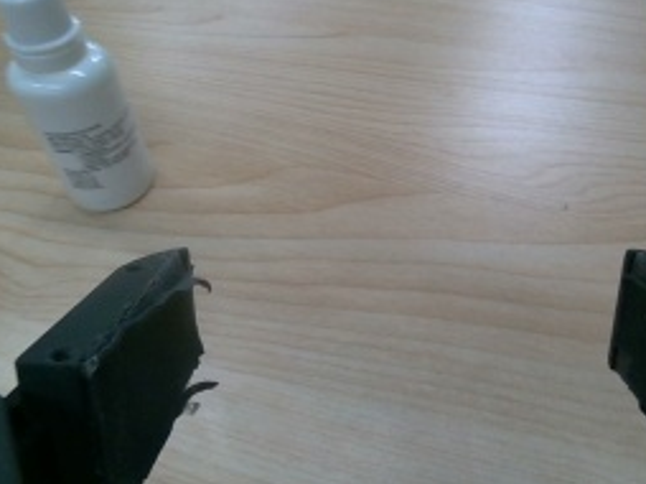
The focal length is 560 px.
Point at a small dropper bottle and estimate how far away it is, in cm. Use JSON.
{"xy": [69, 90], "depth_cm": 15.9}
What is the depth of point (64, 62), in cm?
15.7
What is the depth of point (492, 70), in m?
0.249
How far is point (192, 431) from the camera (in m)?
0.145
